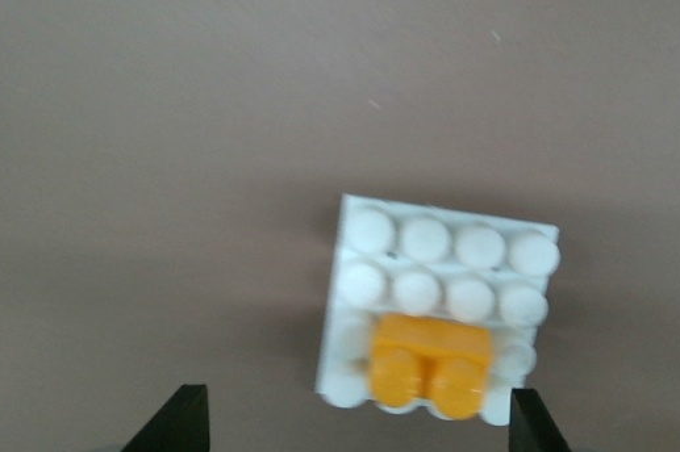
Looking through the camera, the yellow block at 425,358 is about 10.9 in away.
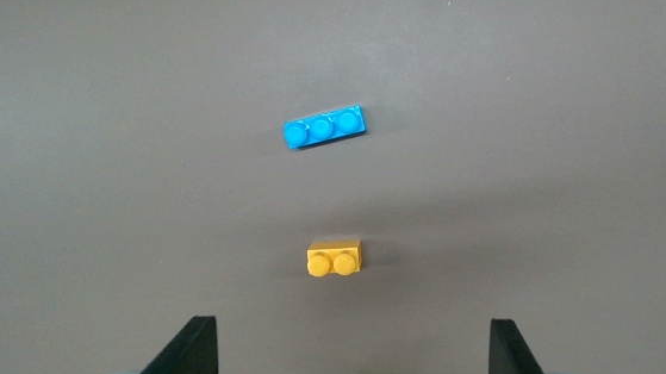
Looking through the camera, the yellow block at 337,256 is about 21.8 in away.
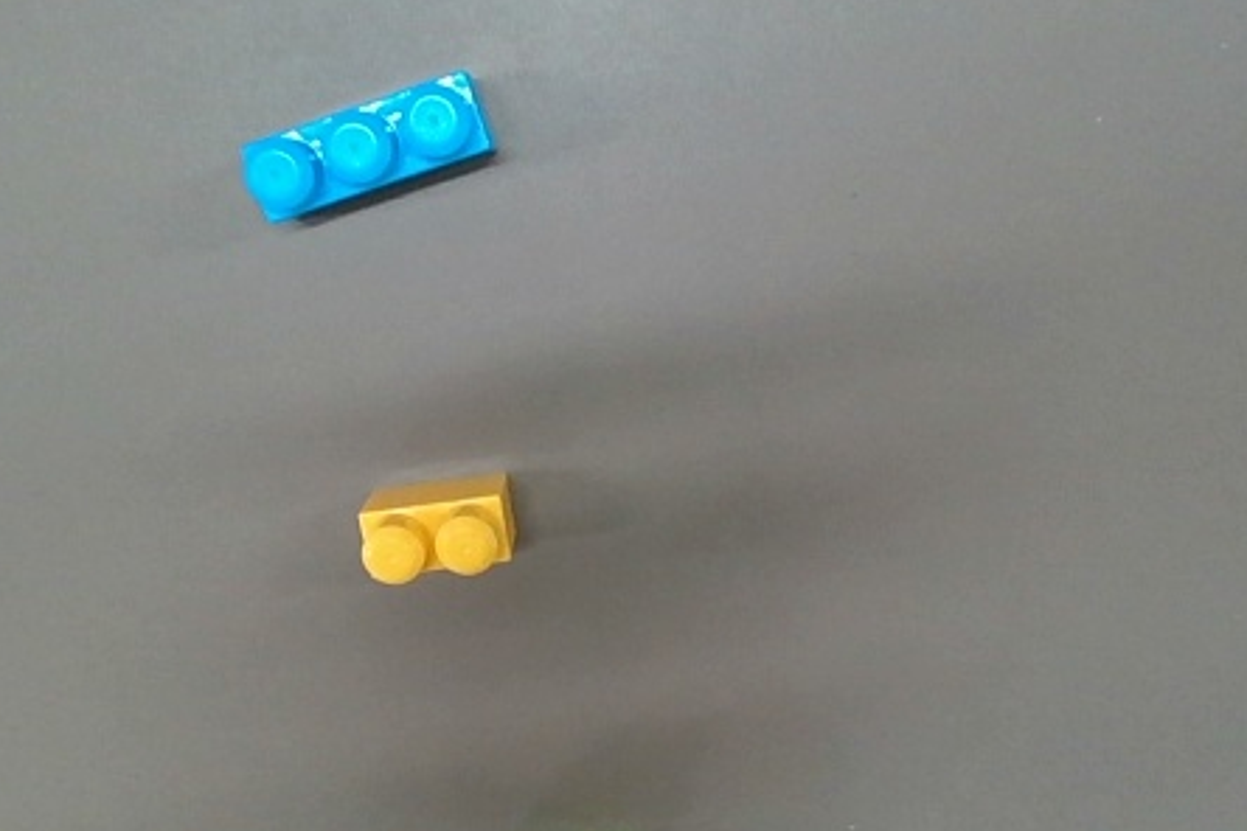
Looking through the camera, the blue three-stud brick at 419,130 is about 16.2 in away.
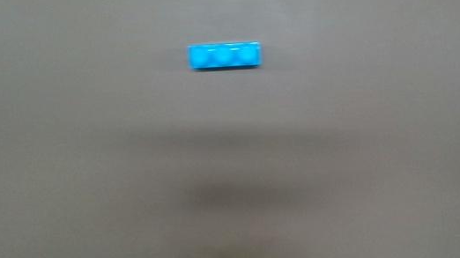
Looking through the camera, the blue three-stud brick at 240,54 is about 18.2 in away.
